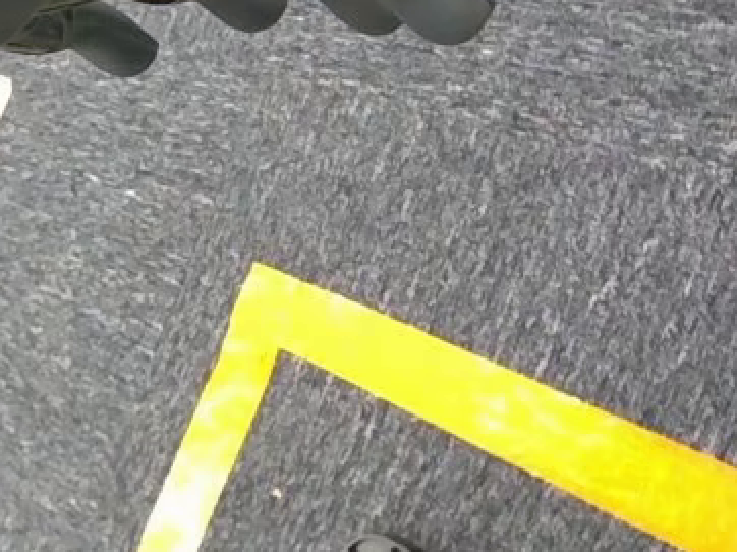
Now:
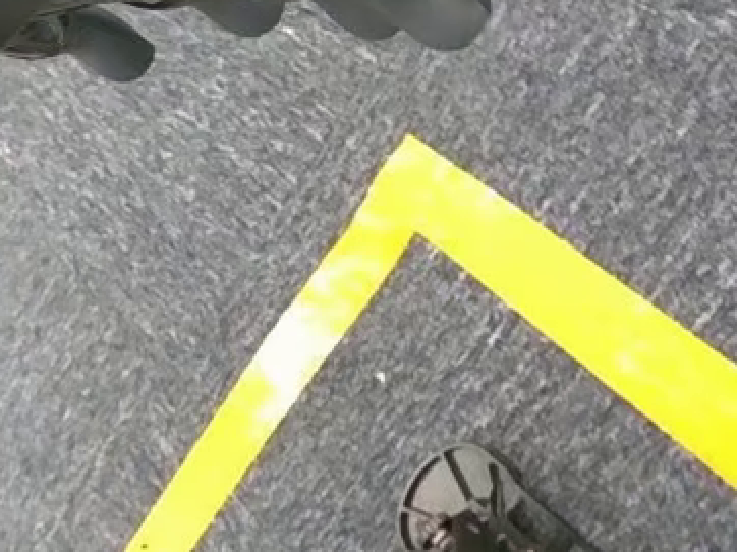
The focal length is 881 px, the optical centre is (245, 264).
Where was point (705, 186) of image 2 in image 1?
[513, 250]
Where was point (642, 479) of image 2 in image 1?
[529, 526]
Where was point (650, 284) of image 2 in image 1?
[490, 345]
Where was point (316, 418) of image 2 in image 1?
[226, 550]
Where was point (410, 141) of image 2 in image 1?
[257, 268]
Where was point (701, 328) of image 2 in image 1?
[542, 374]
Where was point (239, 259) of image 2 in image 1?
[123, 414]
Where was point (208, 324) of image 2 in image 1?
[106, 484]
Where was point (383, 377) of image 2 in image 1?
[279, 493]
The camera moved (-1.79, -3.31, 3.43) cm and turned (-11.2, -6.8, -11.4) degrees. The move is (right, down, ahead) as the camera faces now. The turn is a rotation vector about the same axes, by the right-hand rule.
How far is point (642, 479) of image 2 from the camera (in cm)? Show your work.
In image 1: (529, 526)
Lens distortion: small
Without the rotation = (529, 526) rotated by (11.2, 6.8, 11.4) degrees = (592, 415)
Disparity in y = 415 - 479 = -64 px
Pixels from centre = 415 - 264 = 151 px
Depth = (focal length * move down - pixels from centre * move ahead) / disparity = (881 * (-3.31) - 151 * 3.43) / (-64) = (-2916.11 - 517.93) / (-64) = -3434.04 / (-64) = 53.7 cm
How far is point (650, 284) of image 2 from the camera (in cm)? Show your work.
In image 1: (490, 345)
Lens distortion: small
Without the rotation = (490, 345) rotated by (11.2, 6.8, 11.4) degrees = (601, 232)
Disparity in y = 232 - 284 = -52 px
Pixels from centre = 232 - 264 = -32 px
Depth = (focal length * move down - pixels from centre * move ahead) / disparity = (881 * (-3.31) - (-32) * 3.43) / (-52) = (-2916.11 - (-109.76)) / (-52) = -2806.35 / (-52) = 54.0 cm
